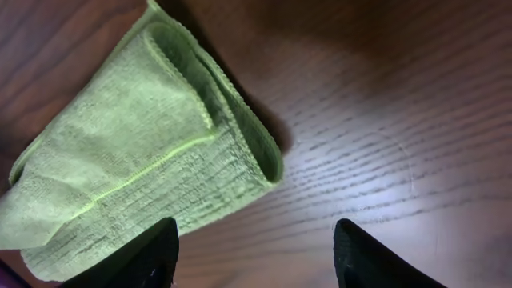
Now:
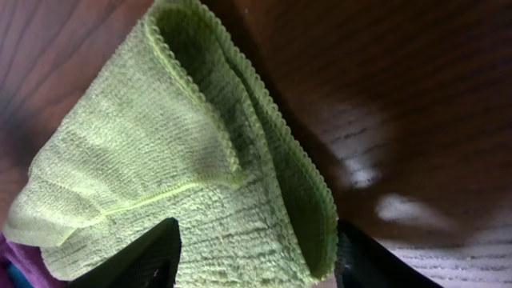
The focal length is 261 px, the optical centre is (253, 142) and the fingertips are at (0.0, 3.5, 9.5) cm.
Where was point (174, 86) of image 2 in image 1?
[165, 75]
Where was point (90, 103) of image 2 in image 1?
[92, 97]
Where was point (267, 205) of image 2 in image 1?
[235, 145]
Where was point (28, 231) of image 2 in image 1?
[14, 233]
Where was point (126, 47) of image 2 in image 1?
[129, 52]
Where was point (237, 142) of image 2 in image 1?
[209, 109]
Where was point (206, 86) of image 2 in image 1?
[184, 75]
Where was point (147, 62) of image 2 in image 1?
[145, 61]
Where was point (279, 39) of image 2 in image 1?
[229, 41]
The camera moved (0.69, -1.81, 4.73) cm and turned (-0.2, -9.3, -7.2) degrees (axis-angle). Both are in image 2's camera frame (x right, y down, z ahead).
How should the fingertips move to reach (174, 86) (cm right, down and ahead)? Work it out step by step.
Same point in image 1: (165, 75)
Lens distortion: small
With the camera's turn undone = (165, 75) rotated by (0.2, 9.3, 7.2) degrees = (219, 69)
Disparity in x = 219 − 174 = 45 px
Pixels from centre = 219 − 253 = -34 px
Depth = (focal length × move right − pixels from centre × move ahead) / disparity = (261 × 0.69 − (-34) × 4.73) / 45 = (180.09 − (-160.82)) / 45 = 340.91 / 45 = 7.6 cm
Right of the camera = (x − centre x) × depth / focal length = (174 − 253) × 7.6 / 261 = -2.3 cm
Down from the camera = (y − centre y) × depth / focal length = (86 − 142) × 7.6 / 261 = -1.6 cm
Offset = (right, down, depth) − fingertips = (-2.3, -1.6, 7.6) − (0.0, 3.5, 9.5) = (-2.3, -5.1, -1.9) cm
Between the fingers? no
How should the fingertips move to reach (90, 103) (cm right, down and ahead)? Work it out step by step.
Same point in image 1: (92, 97)
Lens distortion: small
With the camera's turn undone = (92, 97) rotated by (0.2, 9.3, 7.2) degrees = (152, 84)
Disparity in x = 152 − 90 = 62 px
Pixels from centre = 152 − 253 = -101 px
Depth = (focal length × move right − pixels from centre × move ahead) / disparity = (261 × 0.69 − (-101) × 4.73) / 62 = (180.09 − (-477.73)) / 62 = 657.82 / 62 = 10.6 cm
Right of the camera = (x − centre x) × depth / focal length = (90 − 253) × 10.6 / 261 = -6.6 cm
Down from the camera = (y − centre y) × depth / focal length = (103 − 142) × 10.6 / 261 = -1.6 cm
Offset = (right, down, depth) − fingertips = (-6.6, -1.6, 10.6) − (0.0, 3.5, 9.5) = (-6.6, -5.1, 1.1) cm
Between the fingers? no
